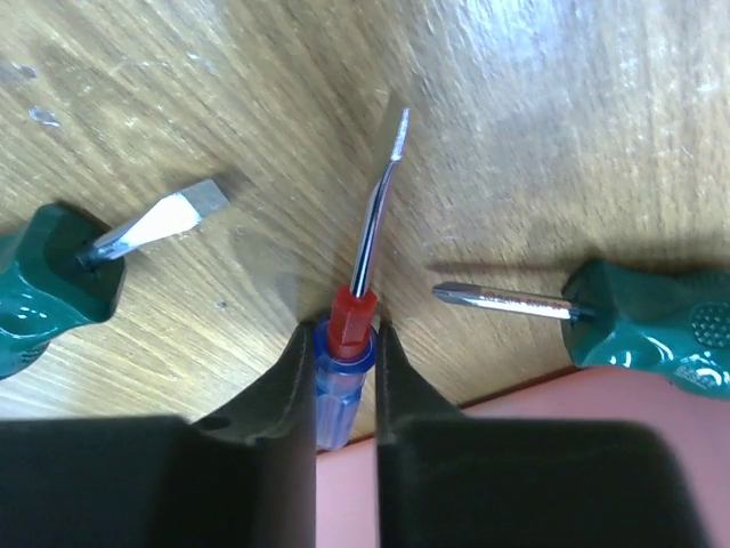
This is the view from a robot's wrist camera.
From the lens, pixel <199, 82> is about 8.2 centimeters away.
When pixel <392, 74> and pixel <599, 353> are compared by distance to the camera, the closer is pixel <392, 74>.
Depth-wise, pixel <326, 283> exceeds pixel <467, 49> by 5.2 centimeters.
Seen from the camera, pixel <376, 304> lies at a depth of 13.8 centimeters.
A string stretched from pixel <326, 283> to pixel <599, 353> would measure 7.5 centimeters.
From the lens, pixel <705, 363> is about 10.7 centimeters away.
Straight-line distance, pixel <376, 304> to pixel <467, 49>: 7.8 centimeters.
